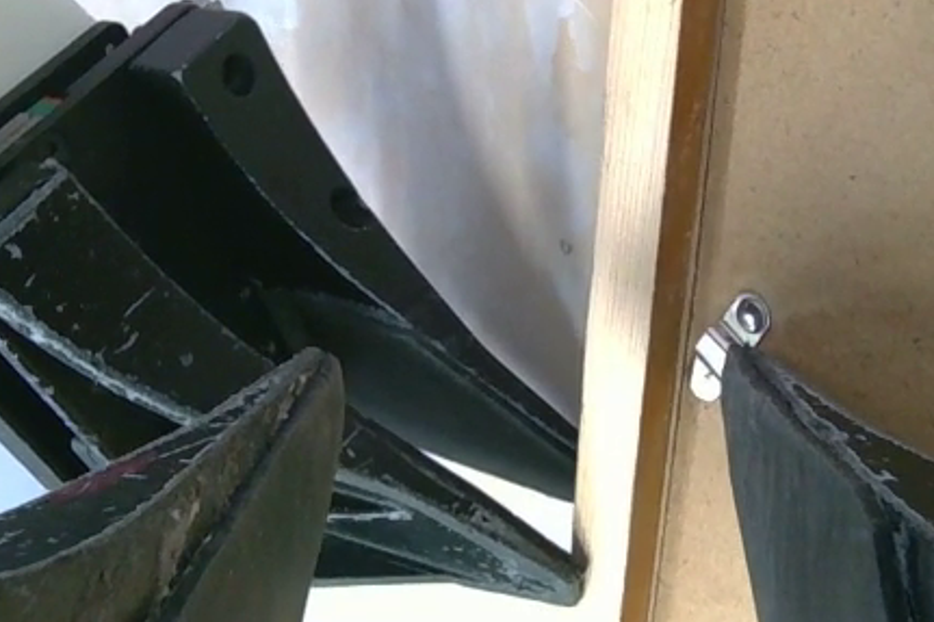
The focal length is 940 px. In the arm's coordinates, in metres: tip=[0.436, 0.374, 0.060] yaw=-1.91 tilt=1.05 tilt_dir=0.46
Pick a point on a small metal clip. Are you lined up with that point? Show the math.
Small metal clip: pixel (744, 321)
Going straight down, the gripper lands at: (612, 343)
Error right in the picture ≈ 0.022 m
Error up in the picture ≈ 0.008 m
Picture right, in the arm's axes = (cos(yaw), sin(yaw)) = (cos(-1.91), sin(-1.91)) = (-0.333, -0.943)
Picture up, in the arm's axes = (-sin(yaw), cos(yaw)) = (0.943, -0.333)
Move = error right · picture right + error up · picture up = 0.022 · (-0.333, -0.943) + 0.008 · (0.943, -0.333) = (0.000, -0.023) m
New position = tip + move = (0.436, 0.374) + (0.000, -0.023) = (0.436, 0.351) m
Length of the move = √(0.000² + (-0.023)²) = 0.023 m
Lined up (within 0.02 m)? 0.023 ≥ 0.02, so no
